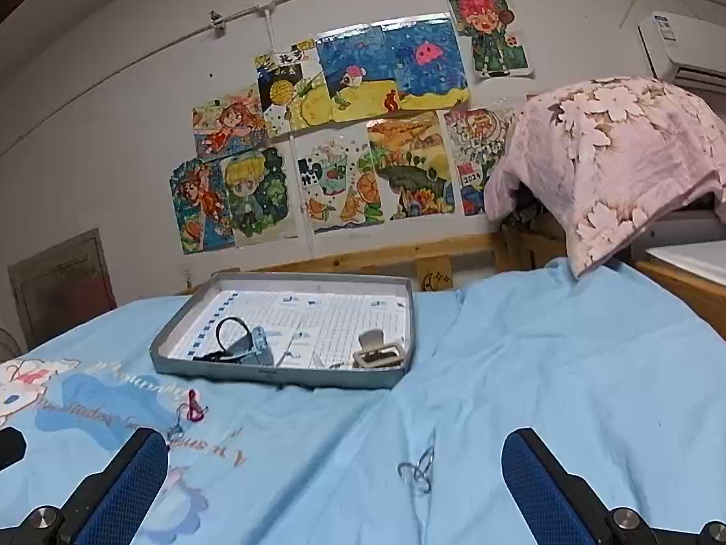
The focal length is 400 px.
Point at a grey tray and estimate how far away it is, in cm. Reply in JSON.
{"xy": [297, 282], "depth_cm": 69.4}
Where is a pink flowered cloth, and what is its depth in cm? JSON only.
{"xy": [611, 154], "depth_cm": 48.2}
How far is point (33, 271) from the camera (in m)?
1.841
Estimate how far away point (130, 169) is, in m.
1.528
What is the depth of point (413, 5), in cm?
111.2
